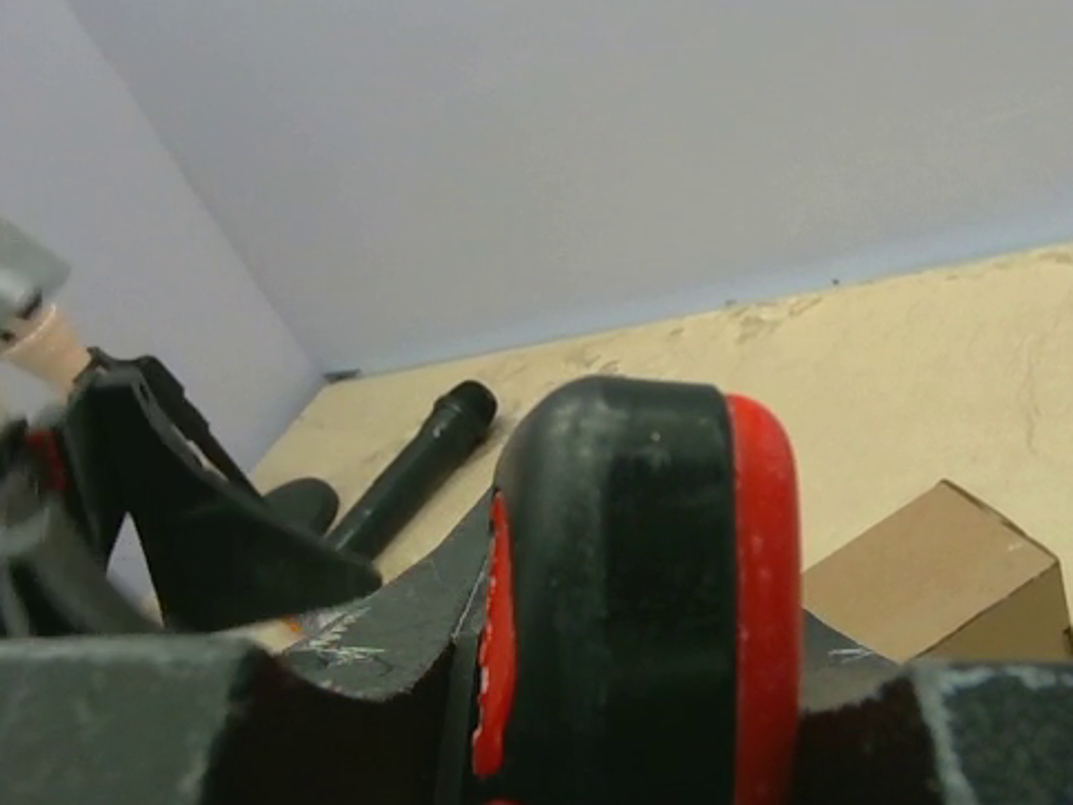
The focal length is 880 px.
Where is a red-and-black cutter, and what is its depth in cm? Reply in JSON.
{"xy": [676, 481], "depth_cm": 6.3}
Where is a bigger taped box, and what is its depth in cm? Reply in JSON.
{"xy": [943, 581], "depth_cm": 31.1}
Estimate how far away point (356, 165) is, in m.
0.82
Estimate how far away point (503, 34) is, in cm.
68.9
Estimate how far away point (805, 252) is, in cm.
72.1
